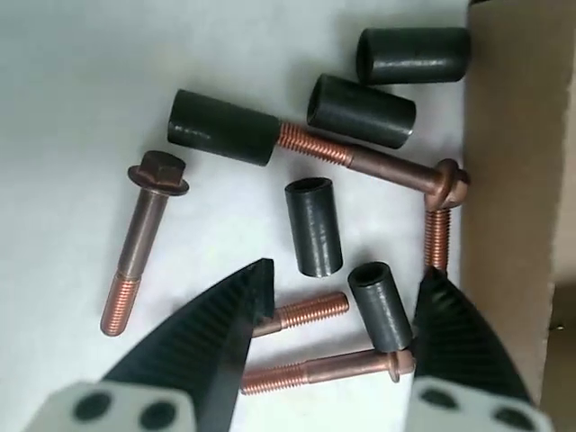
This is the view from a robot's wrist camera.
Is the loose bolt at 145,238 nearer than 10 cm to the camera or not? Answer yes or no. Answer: no
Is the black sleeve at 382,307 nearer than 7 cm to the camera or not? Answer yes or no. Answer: no
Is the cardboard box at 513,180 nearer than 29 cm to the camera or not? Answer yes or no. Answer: yes
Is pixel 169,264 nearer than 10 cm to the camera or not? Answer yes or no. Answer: no
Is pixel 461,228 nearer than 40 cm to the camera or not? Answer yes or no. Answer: yes
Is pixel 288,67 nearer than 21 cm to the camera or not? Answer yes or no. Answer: yes
